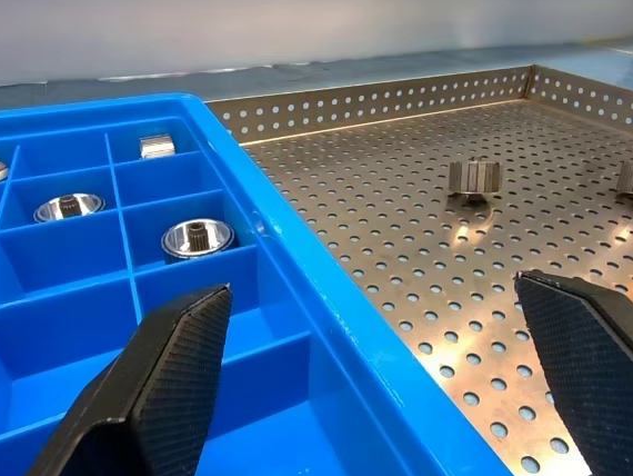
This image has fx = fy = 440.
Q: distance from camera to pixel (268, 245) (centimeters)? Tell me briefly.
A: Pixel (268, 245) sits 17.8 centimeters from the camera.
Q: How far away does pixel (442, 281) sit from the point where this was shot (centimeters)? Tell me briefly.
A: Along the camera's viewing axis, pixel (442, 281) is 25.2 centimeters out.
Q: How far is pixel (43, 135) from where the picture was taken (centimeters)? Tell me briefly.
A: Pixel (43, 135) appears at a camera distance of 27.4 centimeters.
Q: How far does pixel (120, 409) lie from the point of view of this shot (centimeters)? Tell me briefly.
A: Pixel (120, 409) lies at roughly 6.1 centimeters from the camera.
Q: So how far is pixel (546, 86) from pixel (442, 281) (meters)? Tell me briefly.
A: In the real scene, pixel (546, 86) and pixel (442, 281) are separated by 0.419 meters, point to point.
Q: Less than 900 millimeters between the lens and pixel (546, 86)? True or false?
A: true
